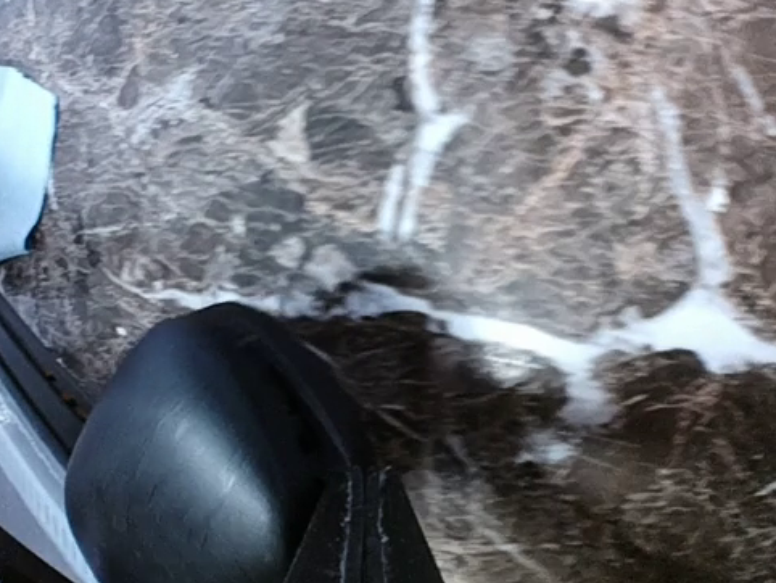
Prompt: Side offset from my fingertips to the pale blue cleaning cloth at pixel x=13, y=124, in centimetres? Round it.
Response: 19 cm left

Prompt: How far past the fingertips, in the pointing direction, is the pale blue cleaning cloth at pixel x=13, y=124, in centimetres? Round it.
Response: 19 cm

